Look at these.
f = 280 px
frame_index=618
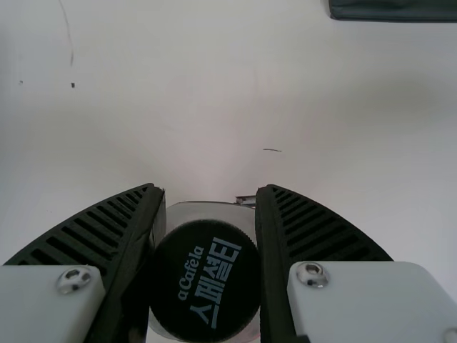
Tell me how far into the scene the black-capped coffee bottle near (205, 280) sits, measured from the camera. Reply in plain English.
Measured from the camera, the black-capped coffee bottle near (205, 280) is 3.7 inches away.
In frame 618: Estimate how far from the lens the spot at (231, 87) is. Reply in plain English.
The z-distance from the camera to the spot at (231, 87) is 14.6 inches.
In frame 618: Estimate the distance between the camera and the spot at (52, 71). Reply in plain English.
Seen from the camera, the spot at (52, 71) lies at a depth of 13.4 inches.
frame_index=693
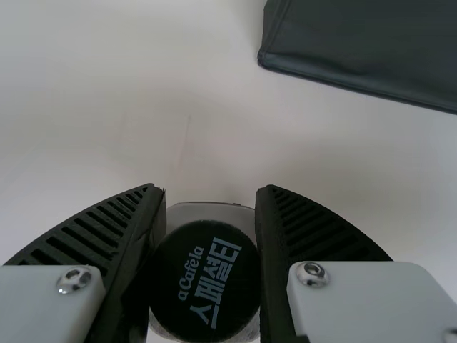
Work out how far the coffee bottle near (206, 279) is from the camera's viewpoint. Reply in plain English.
Seen from the camera, the coffee bottle near (206, 279) lies at a depth of 3.6 inches.
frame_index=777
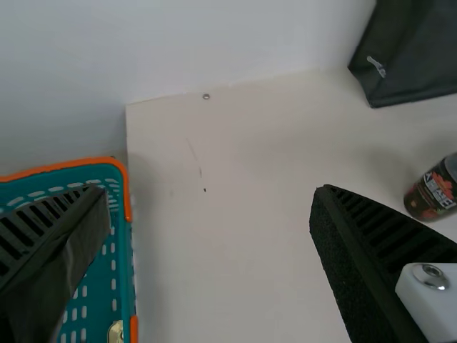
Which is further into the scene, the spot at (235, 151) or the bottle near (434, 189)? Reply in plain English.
As for the spot at (235, 151) and the bottle near (434, 189), the farther away is the spot at (235, 151).
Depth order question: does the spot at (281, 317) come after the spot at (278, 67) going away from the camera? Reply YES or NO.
NO
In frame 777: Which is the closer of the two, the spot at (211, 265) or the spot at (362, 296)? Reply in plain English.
For the spot at (211, 265) versus the spot at (362, 296), closer to the camera is the spot at (362, 296).
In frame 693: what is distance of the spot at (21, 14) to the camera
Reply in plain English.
Measured from the camera, the spot at (21, 14) is 11.1 inches away.
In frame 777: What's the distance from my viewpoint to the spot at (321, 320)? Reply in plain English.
In camera coordinates, the spot at (321, 320) has a depth of 15.0 inches.
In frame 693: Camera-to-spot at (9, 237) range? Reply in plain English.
The z-distance from the camera to the spot at (9, 237) is 9.2 inches.
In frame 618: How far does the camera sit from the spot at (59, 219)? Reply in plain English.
The distance between the lens and the spot at (59, 219) is 12.0 inches.
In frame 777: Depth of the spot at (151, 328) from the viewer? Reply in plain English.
The depth of the spot at (151, 328) is 15.0 inches.
